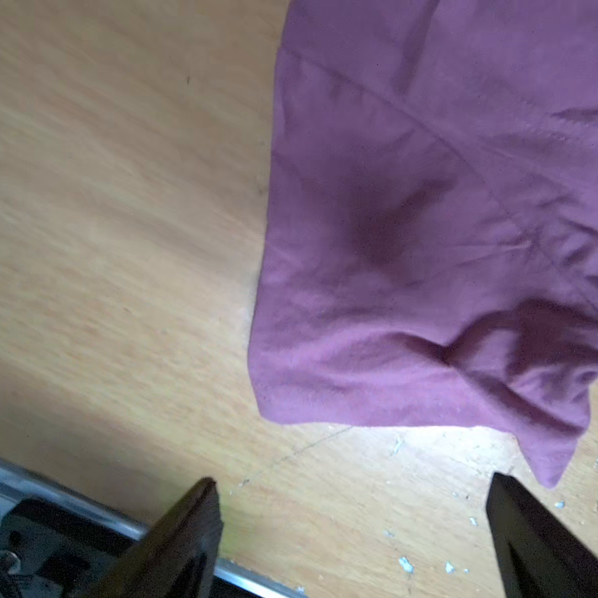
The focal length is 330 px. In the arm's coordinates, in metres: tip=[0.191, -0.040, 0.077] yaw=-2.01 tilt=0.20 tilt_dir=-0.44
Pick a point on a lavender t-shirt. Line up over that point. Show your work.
Lavender t-shirt: at (541, 202)
Going straight down, the gripper lands at: (345, 369)
Gap right in the picture ≈ 0.083 m
Gap up in the picture ≈ 0.073 m
Picture right, in the arm's axes = (cos(yaw), sin(yaw)) = (cos(-2.01), sin(-2.01)) = (-0.425, -0.905)
Picture up, in the arm's axes = (-sin(yaw), cos(yaw)) = (0.905, -0.425)
Move = gap right · picture right + gap up · picture up = 0.083 · (-0.425, -0.905) + 0.073 · (0.905, -0.425) = (0.031, -0.106) m
New position = tip + move = (0.191, -0.040) + (0.031, -0.106) = (0.222, -0.146) m
Length of the move = √(0.031² + (-0.106)²) = 0.110 m
Lined up already (within 0.02 m)? 0.110 ≥ 0.02, so no
